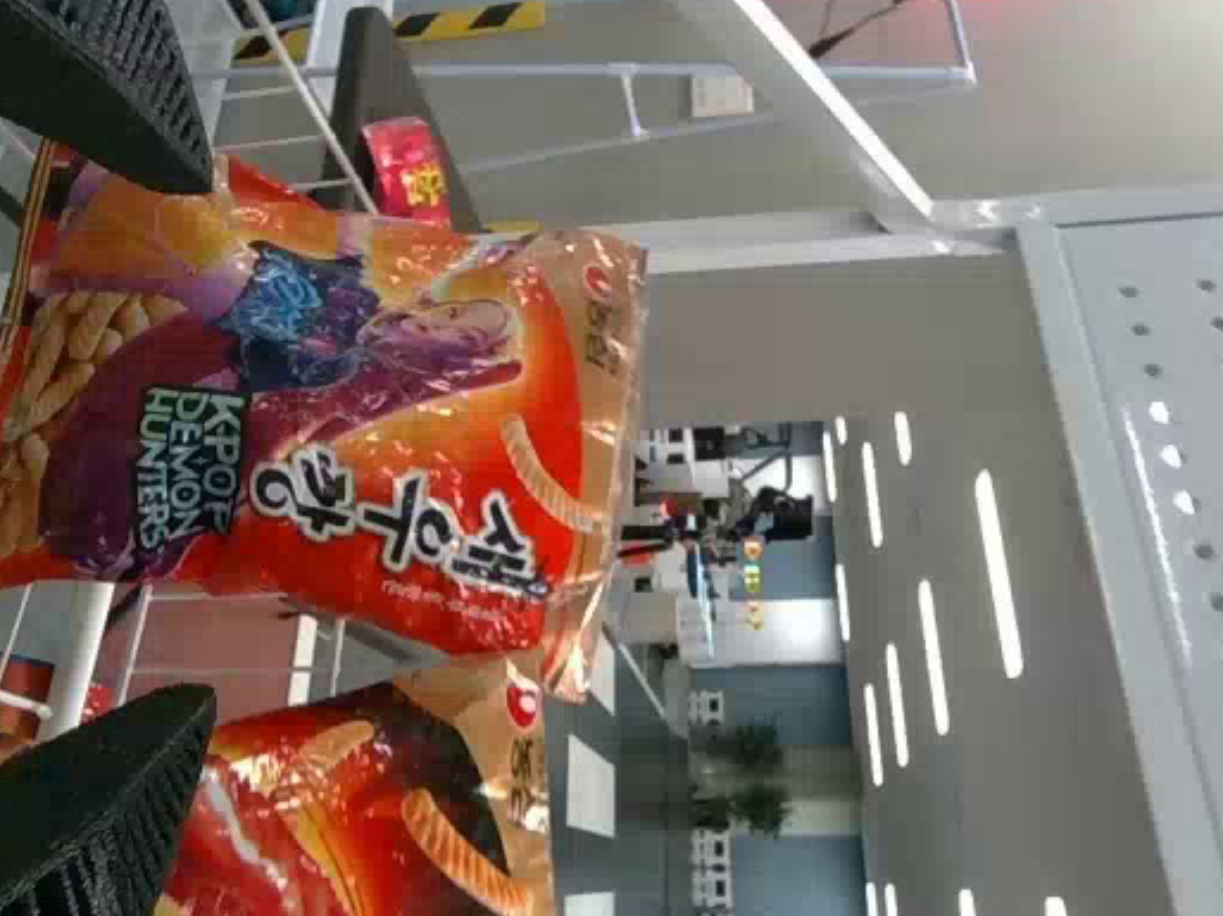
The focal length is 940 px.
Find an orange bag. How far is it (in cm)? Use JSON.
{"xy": [246, 391], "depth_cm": 27.3}
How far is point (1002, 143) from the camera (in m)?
1.645
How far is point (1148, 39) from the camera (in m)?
1.667
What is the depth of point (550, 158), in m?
1.800
